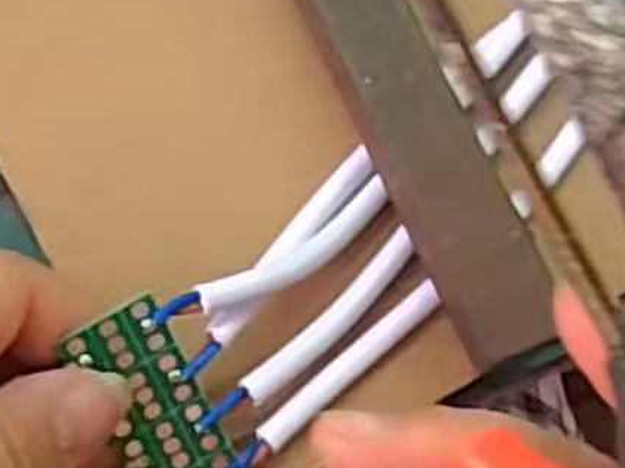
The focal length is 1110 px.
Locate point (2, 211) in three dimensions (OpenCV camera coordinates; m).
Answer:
(-0.072, -0.005, 0.256)

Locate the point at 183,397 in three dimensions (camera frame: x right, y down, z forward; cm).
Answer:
(-2.6, 3.3, 22.5)

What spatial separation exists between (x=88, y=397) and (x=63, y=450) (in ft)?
0.036

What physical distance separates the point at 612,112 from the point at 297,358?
4.21 inches

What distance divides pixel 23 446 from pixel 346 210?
91 millimetres

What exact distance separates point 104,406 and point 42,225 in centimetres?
6.0

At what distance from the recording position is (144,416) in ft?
0.729

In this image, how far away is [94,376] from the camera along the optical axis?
20.9 cm

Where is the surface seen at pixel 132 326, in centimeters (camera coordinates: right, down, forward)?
(-3.5, 1.8, 21.6)

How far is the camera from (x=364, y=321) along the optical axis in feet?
0.798

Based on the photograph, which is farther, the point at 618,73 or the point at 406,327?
the point at 406,327

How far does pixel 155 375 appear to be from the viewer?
22.0cm

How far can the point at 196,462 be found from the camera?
0.751 ft

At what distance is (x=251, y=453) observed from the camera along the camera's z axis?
0.768ft

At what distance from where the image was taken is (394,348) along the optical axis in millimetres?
246

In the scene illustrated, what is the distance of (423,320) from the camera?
247 millimetres

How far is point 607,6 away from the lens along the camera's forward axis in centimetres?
14.5

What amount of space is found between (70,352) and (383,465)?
0.064 m

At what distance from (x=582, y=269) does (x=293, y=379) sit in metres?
0.088
